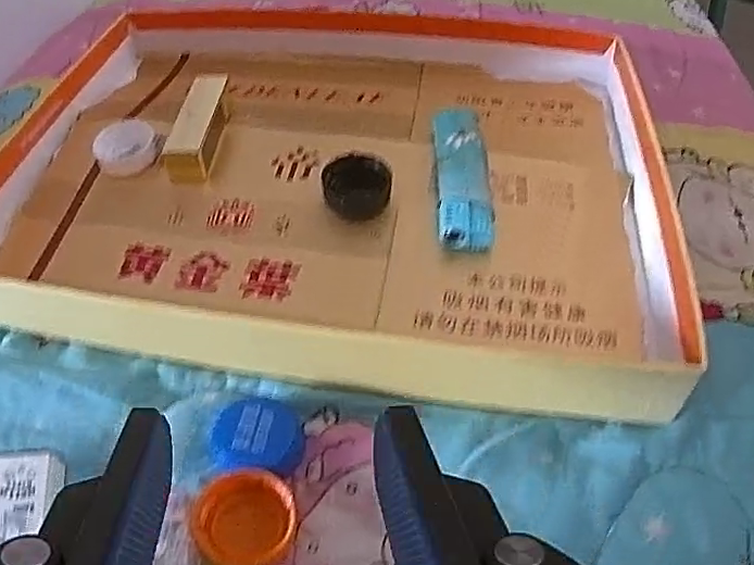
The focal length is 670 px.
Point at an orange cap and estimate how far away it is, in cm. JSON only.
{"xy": [244, 516], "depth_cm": 19.2}
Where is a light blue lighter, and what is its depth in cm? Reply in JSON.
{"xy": [462, 167], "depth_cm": 28.0}
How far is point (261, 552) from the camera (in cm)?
18.3
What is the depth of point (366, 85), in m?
0.363
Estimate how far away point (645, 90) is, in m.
0.345
